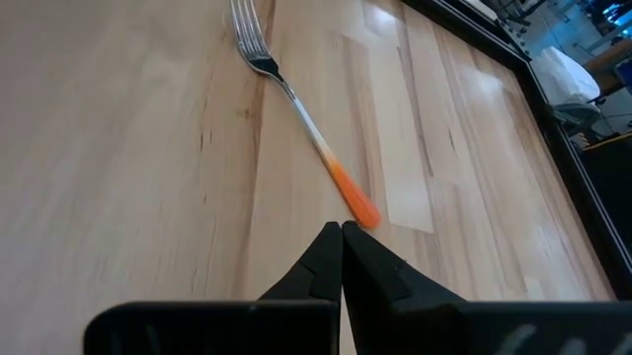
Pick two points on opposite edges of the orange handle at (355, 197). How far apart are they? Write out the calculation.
Physical span ≈ 5.2 cm
Opposite edges: (328, 157), (374, 226)
Apparent span = √((374 − 328)² + (226 − 157)²) = 83 px
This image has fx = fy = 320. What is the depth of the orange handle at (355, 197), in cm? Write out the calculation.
Depth = focal length × physical span ÷ apparent span = 320 × 5.2 ÷ 83 = 20.0 cm
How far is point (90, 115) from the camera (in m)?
0.15
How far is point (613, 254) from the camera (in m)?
0.33
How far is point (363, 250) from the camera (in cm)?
8.2
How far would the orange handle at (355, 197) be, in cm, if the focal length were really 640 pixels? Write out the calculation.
Depth = focal length × physical span ÷ apparent span = 640 × 5.2 ÷ 83 = 40.1 cm
